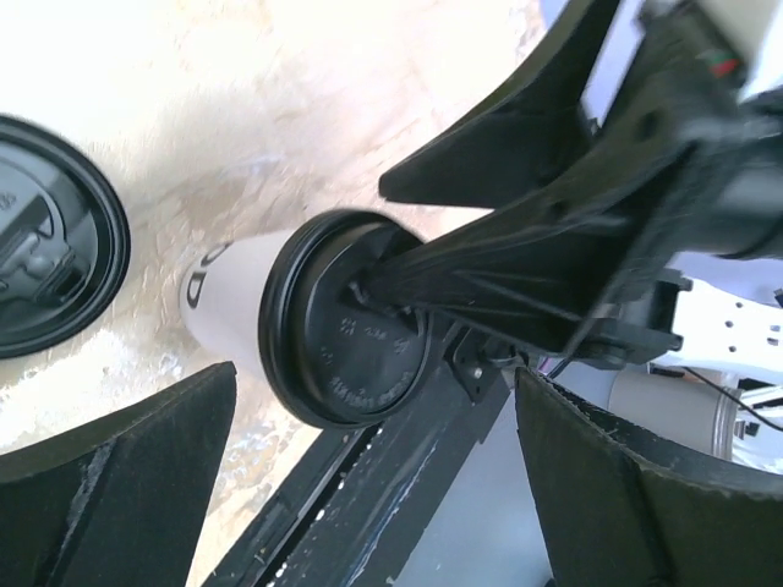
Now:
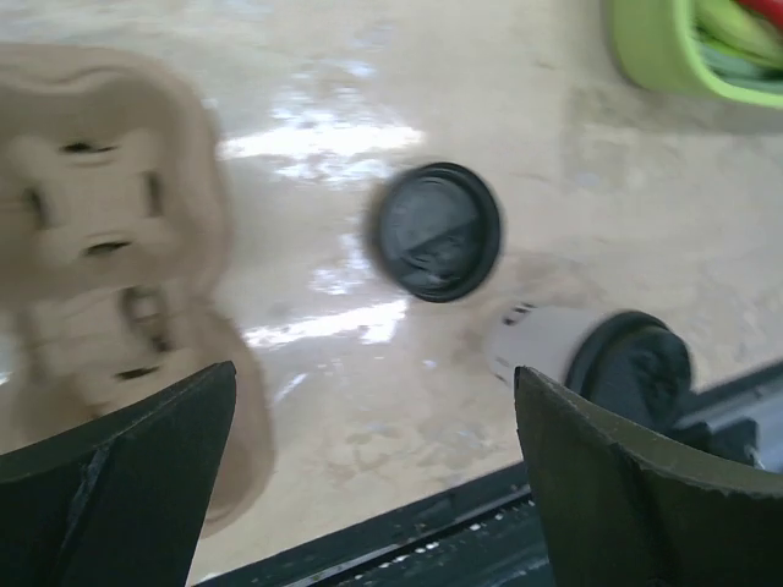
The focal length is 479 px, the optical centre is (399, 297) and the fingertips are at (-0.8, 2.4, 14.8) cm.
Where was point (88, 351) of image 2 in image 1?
out of view
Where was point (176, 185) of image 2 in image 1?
out of view
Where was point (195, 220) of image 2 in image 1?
out of view
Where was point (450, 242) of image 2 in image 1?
[35, 236]
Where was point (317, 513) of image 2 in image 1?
out of view
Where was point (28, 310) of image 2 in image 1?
out of view
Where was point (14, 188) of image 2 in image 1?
out of view
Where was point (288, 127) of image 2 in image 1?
out of view
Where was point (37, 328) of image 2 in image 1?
out of view
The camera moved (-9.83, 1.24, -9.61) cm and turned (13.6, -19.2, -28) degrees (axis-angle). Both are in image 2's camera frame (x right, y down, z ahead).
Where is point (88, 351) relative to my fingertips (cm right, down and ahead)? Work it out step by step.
In image 1: out of view, so can't triangulate
Depth ≈ 19.8 cm
Right of the camera ≈ -13.0 cm
Down from the camera ≈ 2.3 cm
Offset = (right, down, depth) - fingertips = (-13.0, 2.3, 19.8) - (-0.8, 2.4, 14.8) = (-12.2, -0.1, 5.0) cm
Would closing now pinch that exact spot? no
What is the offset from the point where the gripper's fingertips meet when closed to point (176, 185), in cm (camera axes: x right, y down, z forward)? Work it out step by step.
In image 1: out of view, so can't triangulate
Depth ≈ 20.6 cm
Right of the camera = (x - centre x) · depth / focal length = (176 - 399) · 20.6 / 479 = -9.6 cm
Down from the camera = (y - centre y) · depth / focal length = (185 - 297) · 20.6 / 479 = -4.8 cm
Offset = (right, down, depth) - fingertips = (-9.6, -4.8, 20.6) - (-0.8, 2.4, 14.8) = (-8.8, -7.2, 5.8) cm
Would closing now pinch that exact spot? no
